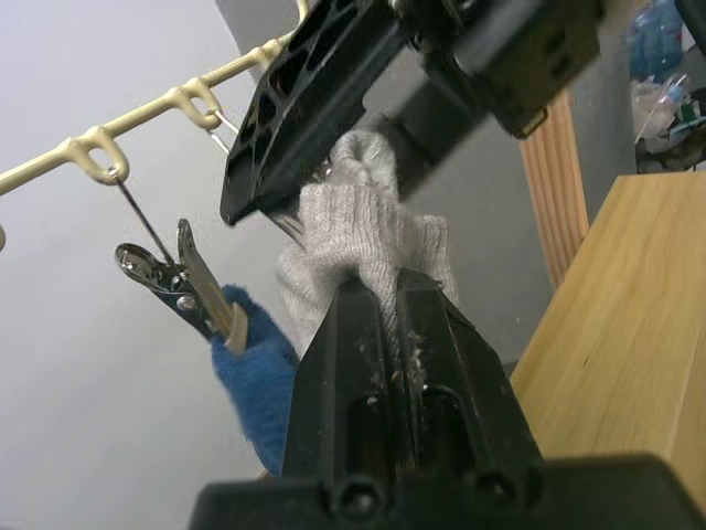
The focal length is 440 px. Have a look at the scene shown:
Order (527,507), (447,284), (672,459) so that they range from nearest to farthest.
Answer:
(527,507) → (447,284) → (672,459)

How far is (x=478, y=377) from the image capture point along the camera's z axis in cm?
6.8

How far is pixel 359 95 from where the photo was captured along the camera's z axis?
11.3cm

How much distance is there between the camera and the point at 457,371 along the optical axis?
2.63 inches

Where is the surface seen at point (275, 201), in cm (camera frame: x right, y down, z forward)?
(-2.3, -1.8, 12.8)

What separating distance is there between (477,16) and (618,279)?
1.074 ft

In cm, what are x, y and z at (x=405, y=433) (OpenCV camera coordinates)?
(0.8, 2.6, 6.7)

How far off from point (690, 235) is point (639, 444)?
20.4 cm

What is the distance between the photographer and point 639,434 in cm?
25.6

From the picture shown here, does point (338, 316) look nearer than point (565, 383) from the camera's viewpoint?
Yes

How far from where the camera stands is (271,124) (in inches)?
4.83

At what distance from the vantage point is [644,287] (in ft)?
1.121

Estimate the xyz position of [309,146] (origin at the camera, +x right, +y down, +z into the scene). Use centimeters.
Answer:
(-1.2, -3.2, 12.0)

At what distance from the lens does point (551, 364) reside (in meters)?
0.320

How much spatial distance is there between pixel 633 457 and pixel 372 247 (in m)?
0.057

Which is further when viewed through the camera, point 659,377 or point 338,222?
point 659,377

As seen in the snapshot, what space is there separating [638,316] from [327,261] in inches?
12.58

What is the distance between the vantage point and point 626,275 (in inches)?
14.14

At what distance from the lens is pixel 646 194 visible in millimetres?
418

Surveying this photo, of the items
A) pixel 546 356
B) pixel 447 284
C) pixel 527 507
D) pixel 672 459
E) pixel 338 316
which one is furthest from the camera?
pixel 546 356

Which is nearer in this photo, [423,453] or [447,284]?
[423,453]

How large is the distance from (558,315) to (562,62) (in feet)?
0.949
